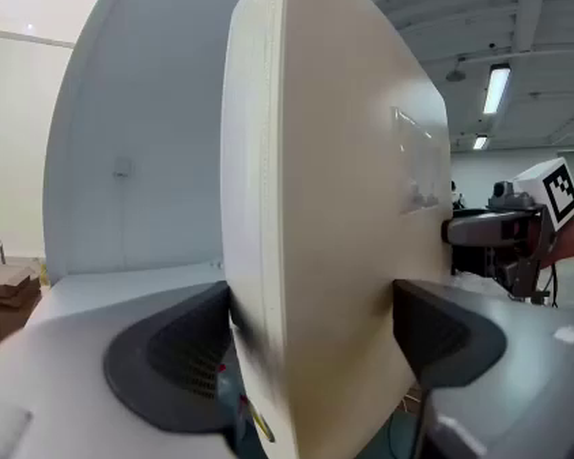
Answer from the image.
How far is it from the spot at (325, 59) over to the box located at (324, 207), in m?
roughly 0.053 meters
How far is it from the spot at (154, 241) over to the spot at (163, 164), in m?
roughly 0.404 meters
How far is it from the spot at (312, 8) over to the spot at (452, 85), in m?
roughly 3.296 meters
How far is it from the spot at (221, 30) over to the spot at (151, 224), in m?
roughly 1.321 meters
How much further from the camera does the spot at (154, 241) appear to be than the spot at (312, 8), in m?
roughly 0.981 meters
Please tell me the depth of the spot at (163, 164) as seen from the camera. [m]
roughly 1.002 meters
